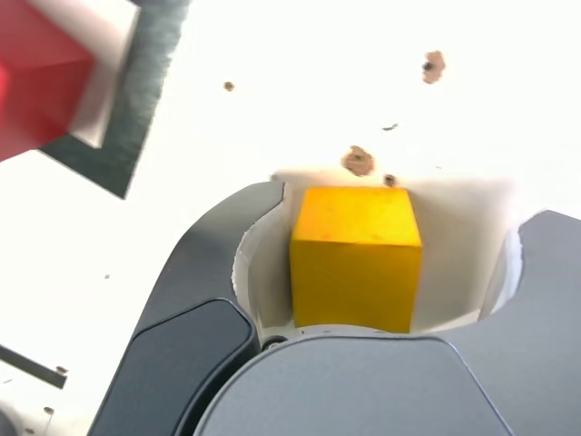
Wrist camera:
**Question:** Distance of the yellow cube at (355, 256) relative to the red cube at (35, 85)?
**Answer:** About 11.6 centimeters

**Question:** How far into the scene is the yellow cube at (355, 256), counting from the camera?
**Answer:** About 10.8 centimeters

**Question:** What is the distance between the camera and the red cube at (35, 85)?
**Answer:** About 11.4 centimeters

**Question:** Planning a pinch grasp: is the yellow cube at (355, 256) narrower than the 8 centimeters finger gap?
**Answer:** Yes

